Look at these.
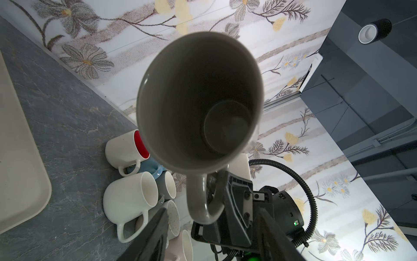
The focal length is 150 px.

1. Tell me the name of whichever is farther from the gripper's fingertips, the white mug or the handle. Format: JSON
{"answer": "handle"}
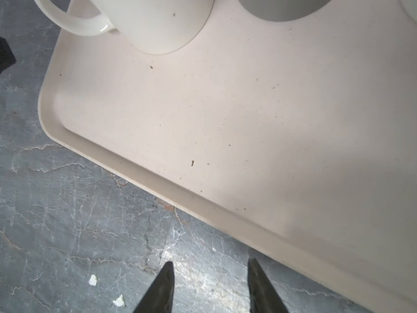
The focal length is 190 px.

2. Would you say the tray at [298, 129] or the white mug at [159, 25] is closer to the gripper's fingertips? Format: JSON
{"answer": "tray"}
